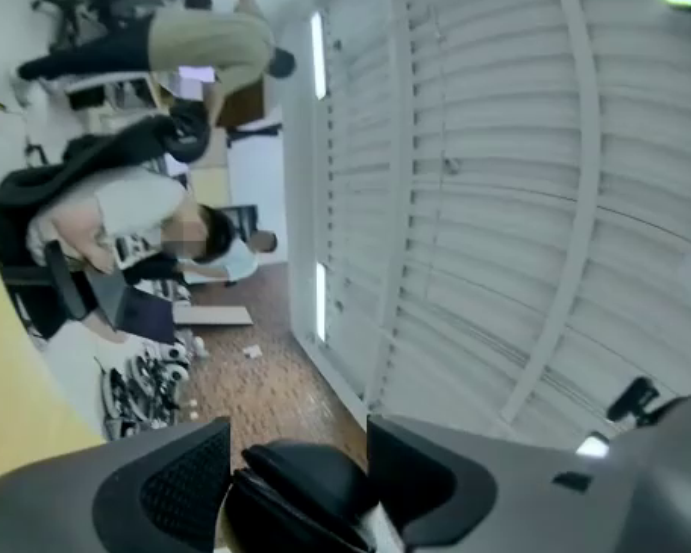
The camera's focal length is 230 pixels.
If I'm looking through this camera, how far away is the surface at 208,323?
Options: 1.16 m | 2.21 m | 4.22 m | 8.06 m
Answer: 4.22 m
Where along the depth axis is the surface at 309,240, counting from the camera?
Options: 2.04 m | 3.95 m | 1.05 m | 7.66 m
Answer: 3.95 m
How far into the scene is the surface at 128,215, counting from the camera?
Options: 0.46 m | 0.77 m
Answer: 0.46 m
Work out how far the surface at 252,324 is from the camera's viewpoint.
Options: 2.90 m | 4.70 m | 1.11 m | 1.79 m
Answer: 4.70 m
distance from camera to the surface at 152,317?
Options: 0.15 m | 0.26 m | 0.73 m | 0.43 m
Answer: 0.73 m
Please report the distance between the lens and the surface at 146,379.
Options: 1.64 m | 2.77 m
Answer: 1.64 m
